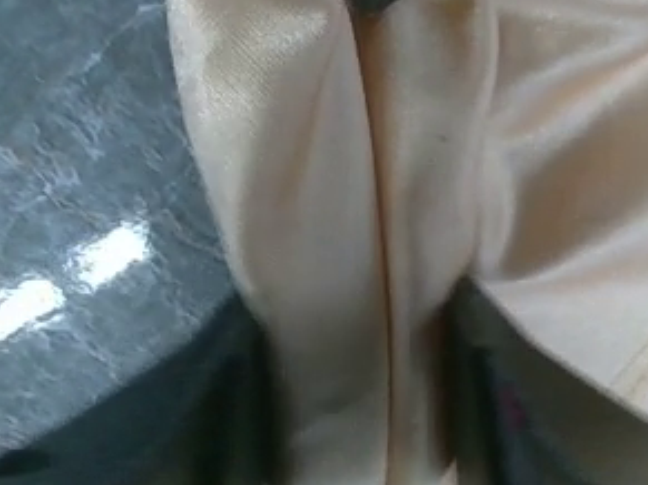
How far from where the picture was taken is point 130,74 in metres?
0.139

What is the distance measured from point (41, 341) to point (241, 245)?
50 millimetres

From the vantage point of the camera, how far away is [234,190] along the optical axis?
122 millimetres

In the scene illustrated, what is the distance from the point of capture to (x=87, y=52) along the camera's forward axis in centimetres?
13.8

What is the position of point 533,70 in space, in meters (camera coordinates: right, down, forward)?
(0.034, -0.028, 0.136)

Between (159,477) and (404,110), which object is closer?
(159,477)

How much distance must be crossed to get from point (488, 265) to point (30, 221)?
0.077 meters

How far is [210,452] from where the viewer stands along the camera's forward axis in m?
0.079

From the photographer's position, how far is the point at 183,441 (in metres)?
0.084

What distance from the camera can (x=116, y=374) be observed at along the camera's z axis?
15.9 cm

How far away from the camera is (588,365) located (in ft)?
0.530

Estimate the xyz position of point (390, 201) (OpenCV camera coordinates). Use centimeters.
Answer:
(1.0, -0.6, 13.3)

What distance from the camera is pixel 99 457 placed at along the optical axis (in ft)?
0.255

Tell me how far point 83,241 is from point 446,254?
0.200ft

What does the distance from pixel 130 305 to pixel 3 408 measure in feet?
0.100

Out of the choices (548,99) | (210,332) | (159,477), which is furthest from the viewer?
(548,99)

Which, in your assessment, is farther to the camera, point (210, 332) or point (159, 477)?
point (210, 332)

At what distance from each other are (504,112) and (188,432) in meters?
0.077

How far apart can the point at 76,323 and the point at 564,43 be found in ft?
0.312

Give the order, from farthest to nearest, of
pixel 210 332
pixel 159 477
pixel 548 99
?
1. pixel 548 99
2. pixel 210 332
3. pixel 159 477

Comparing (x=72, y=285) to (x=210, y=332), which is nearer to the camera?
(x=210, y=332)

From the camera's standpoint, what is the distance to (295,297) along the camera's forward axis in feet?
0.425

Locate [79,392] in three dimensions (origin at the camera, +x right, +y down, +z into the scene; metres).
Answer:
(-0.044, 0.027, 0.160)
